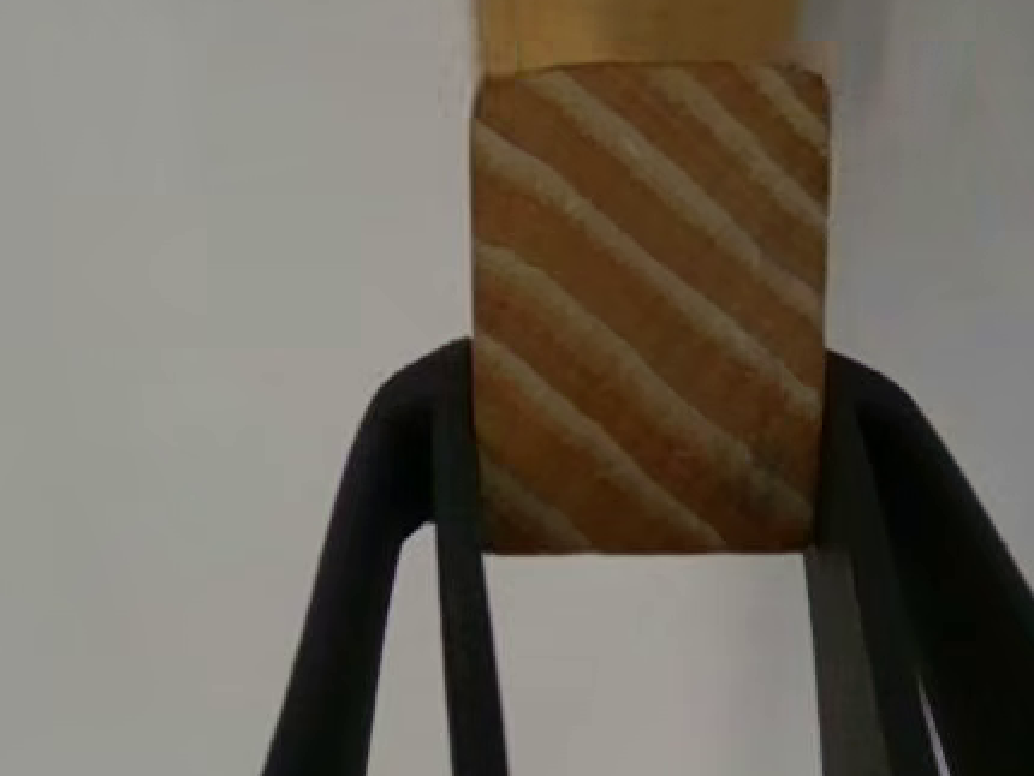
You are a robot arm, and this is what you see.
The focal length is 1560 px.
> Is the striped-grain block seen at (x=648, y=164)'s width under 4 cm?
Yes.
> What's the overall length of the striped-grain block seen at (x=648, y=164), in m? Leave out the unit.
0.034
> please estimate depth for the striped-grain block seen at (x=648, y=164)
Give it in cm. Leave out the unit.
10.6
